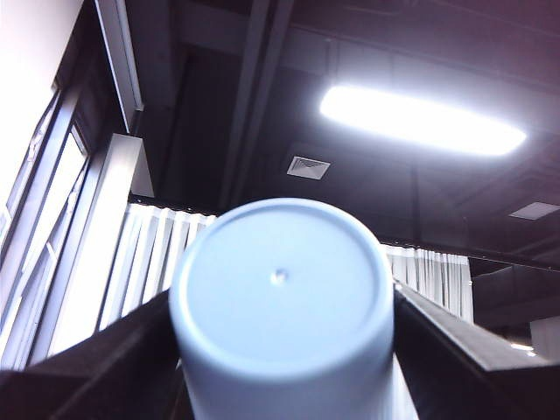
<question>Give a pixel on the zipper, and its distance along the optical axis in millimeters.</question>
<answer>no zipper in view</answer>
